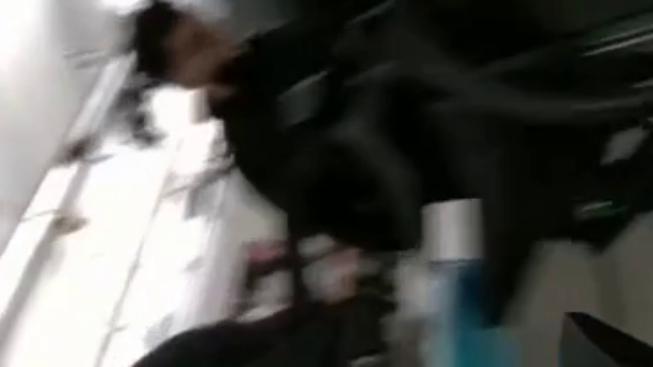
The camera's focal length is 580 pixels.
Query: Where along the depth axis is the spot at (41, 29), counting from the camera, in cm? A rough figure will do. Don't use digits.
Result: Three hundred sixty-three centimetres
Query: How far into the scene is the spot at (68, 250), counting from the camera, in cm? A rough figure will do. Don't use digits.
Result: Three hundred twenty-three centimetres
Query: what is distance of the spot at (25, 142) to the camera
Answer in cm. A rough figure will do. Don't use digits.
Result: Three hundred thirty centimetres
Query: I want to know how far the spot at (623, 339) is from the camera. Answer in cm. A rough figure will do. Don't use digits.
Result: Eight centimetres
Query: What's the distance from my viewpoint to the spot at (9, 203), in cm? A rough figure will do. Don't use digits.
Result: Three hundred twelve centimetres
